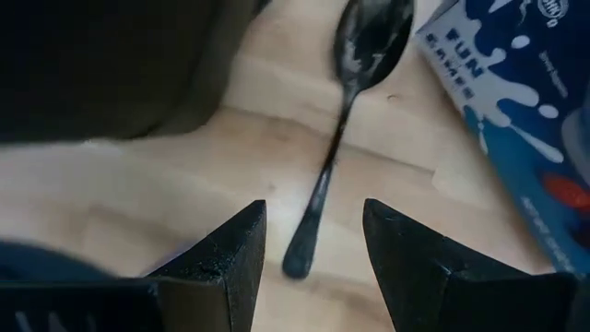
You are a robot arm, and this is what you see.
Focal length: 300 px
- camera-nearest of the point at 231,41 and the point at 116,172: The point at 231,41.
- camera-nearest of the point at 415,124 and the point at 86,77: The point at 86,77.
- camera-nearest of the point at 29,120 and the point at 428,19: The point at 29,120.
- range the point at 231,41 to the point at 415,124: 12.7 cm.
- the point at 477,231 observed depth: 20.8 cm.
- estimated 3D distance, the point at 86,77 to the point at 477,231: 23.5 cm.
